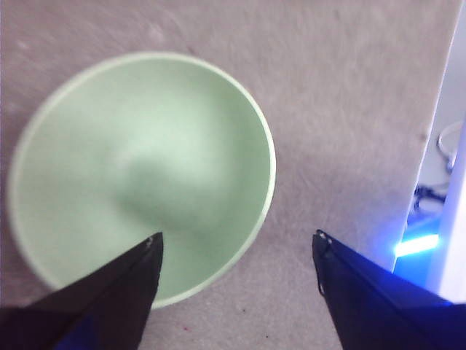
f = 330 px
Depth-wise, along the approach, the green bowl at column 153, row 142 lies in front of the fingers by 0.161 m.
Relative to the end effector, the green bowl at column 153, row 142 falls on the left.
